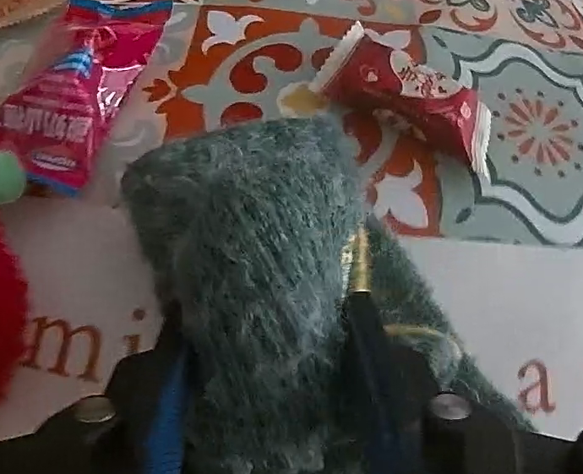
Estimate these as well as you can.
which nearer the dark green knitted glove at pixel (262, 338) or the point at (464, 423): point at (464, 423)
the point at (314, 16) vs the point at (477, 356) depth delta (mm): 59
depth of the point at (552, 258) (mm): 156
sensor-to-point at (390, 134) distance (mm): 174
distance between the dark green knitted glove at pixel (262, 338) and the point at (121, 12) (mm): 130
